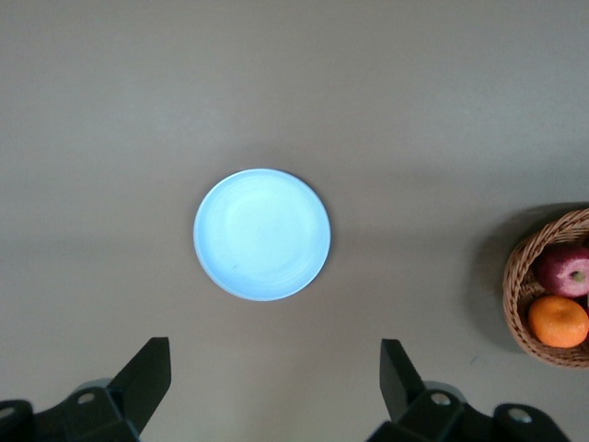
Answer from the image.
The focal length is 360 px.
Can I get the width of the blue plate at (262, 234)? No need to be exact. About 8 inches.
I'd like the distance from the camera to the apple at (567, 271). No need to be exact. About 18 inches.
